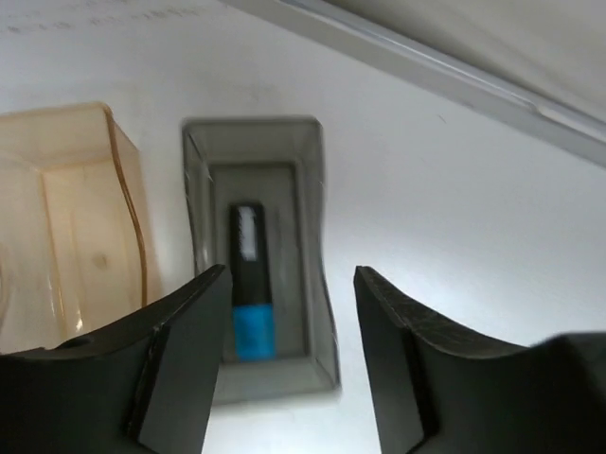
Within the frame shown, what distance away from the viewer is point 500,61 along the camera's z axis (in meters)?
0.309

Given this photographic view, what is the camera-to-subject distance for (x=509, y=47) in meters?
0.291

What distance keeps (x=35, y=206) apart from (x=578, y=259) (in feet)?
1.360

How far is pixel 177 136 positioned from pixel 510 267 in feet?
0.907

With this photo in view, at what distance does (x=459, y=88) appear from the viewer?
0.309 meters

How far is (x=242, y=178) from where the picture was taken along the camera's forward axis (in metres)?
0.271

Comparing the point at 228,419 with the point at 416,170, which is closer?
the point at 228,419

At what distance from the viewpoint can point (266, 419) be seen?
25.7cm

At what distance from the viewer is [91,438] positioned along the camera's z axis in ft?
0.200

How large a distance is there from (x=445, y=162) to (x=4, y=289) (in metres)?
0.330

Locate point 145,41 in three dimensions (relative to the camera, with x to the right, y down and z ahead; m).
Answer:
(-0.120, -0.143, 0.273)

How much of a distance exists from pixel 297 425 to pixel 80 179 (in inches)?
9.05

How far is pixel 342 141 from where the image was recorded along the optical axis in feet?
0.939

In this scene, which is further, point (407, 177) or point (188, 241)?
point (407, 177)

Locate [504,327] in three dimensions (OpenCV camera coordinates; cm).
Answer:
(15.5, 7.5, 28.8)

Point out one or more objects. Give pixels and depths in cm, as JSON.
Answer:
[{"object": "dark smoky grey box", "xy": [317, 218], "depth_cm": 27.7}, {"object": "black-and-blue stick", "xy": [251, 284], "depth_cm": 24.8}]

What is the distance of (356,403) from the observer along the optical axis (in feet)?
0.875

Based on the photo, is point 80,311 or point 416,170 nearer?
point 80,311
